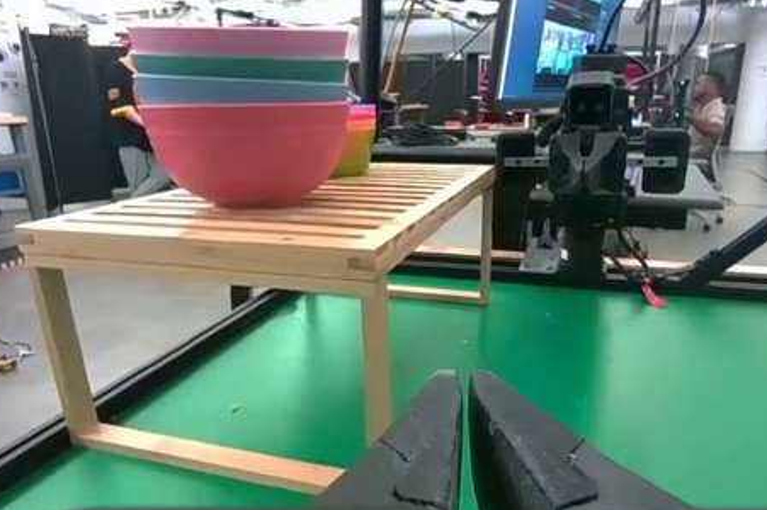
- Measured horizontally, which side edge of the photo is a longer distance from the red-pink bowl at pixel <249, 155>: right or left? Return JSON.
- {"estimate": "right"}
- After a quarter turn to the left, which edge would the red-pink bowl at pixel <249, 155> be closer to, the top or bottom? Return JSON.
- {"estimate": "bottom"}
